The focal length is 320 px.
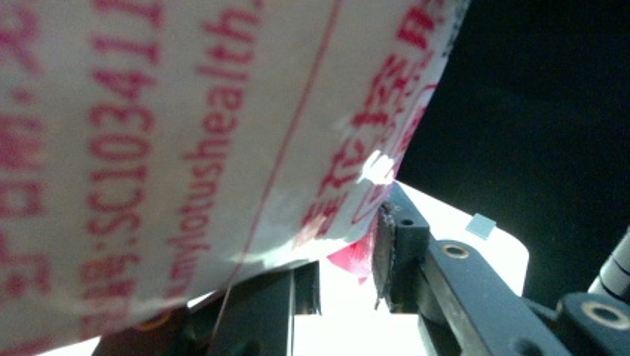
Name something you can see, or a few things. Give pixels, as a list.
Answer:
- packet (186, 134)

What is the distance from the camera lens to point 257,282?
0.210 ft

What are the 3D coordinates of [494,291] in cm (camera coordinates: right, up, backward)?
(3.4, -2.2, -6.1)

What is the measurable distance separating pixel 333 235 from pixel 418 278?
24mm

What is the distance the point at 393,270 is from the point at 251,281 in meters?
0.034

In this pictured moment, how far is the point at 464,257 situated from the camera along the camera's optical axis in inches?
2.81

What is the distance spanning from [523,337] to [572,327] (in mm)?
13

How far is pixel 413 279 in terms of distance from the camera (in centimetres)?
7.9

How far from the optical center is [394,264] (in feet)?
0.253

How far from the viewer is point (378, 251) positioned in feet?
0.276

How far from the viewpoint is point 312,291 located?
0.258 ft

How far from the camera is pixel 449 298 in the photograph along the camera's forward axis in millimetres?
62

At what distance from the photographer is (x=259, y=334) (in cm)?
5.2

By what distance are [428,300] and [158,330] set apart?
0.057 m

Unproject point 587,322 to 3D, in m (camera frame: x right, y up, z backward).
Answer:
(0.047, -0.025, -0.055)
